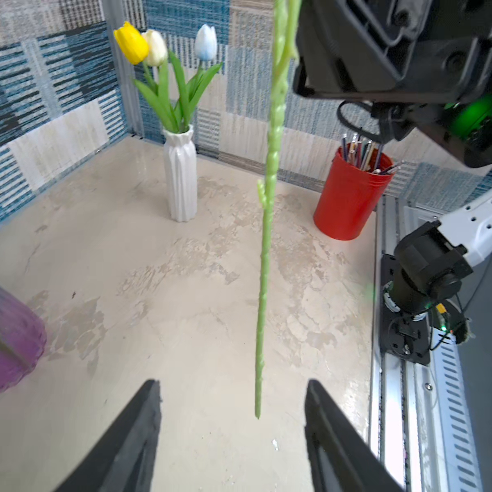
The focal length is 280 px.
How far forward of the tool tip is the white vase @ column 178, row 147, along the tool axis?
16.8 in

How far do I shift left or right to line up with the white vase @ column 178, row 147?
left: 3.8 in

